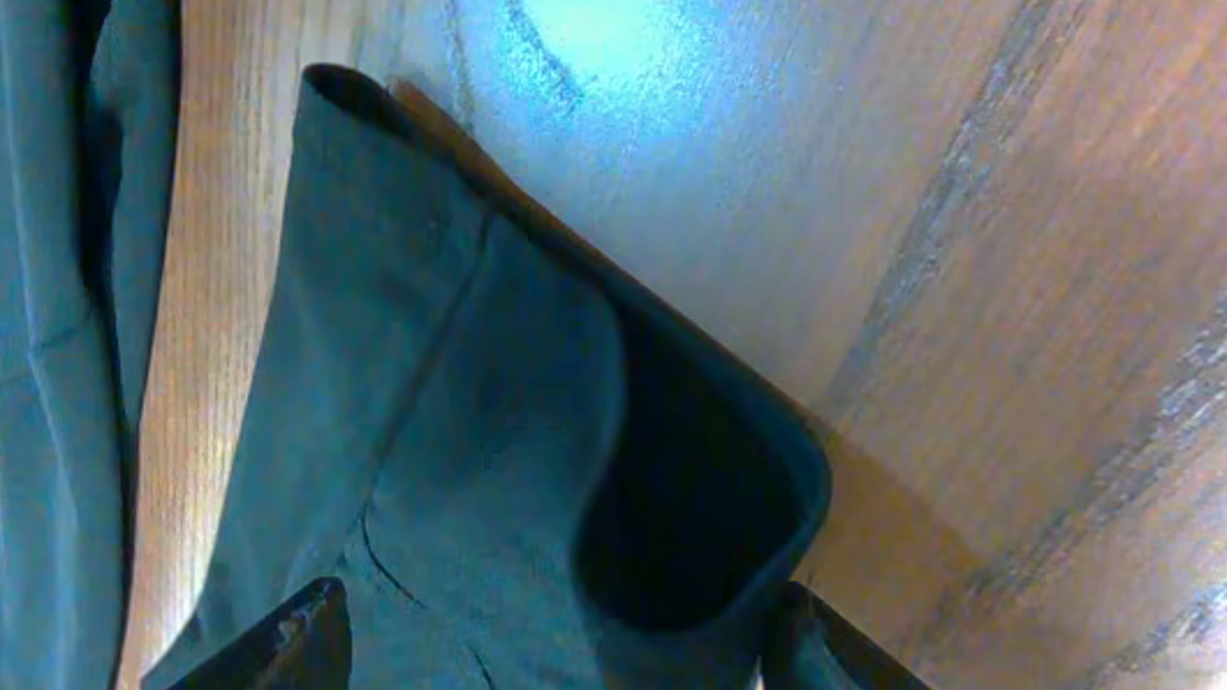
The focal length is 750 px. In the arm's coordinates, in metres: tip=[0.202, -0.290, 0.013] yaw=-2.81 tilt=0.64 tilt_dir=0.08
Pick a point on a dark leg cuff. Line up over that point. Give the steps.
Dark leg cuff: at (522, 441)
Going straight down, the gripper lands at: (650, 561)
Gap right in the image ≈ -0.025 m
Gap up in the image ≈ 0.015 m
Image right, in the arm's axes = (cos(yaw), sin(yaw)) = (cos(-2.81), sin(-2.81)) = (-0.946, -0.326)
Image up, in the arm's axes = (-sin(yaw), cos(yaw)) = (0.326, -0.946)
Move = gap right * image right + gap up * image up = -0.025 * (-0.946, -0.326) + 0.015 * (0.326, -0.946) = (0.029, -0.006) m
Goal = tip + move = (0.202, -0.290) + (0.029, -0.006) = (0.231, -0.296) m
Distance to move = sqrt(0.029^2 + (-0.006)^2) = 0.030 m
Lined up before moving (within 0.02 m)? 0.030 >= 0.02, so no
